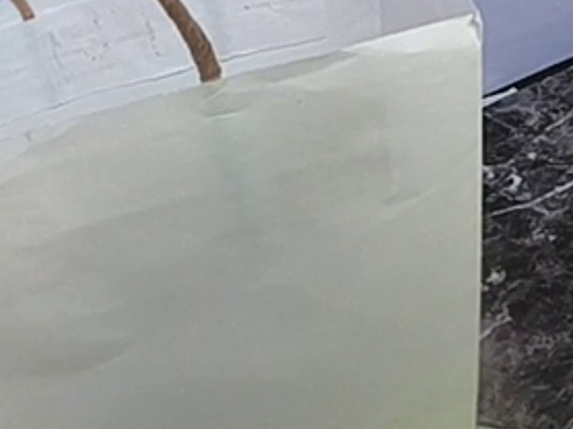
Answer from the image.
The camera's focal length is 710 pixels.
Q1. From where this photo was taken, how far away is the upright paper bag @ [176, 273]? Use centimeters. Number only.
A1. 20.0

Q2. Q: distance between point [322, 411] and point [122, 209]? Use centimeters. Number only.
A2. 11.1

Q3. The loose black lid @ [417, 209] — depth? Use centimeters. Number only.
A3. No loose black lid in view

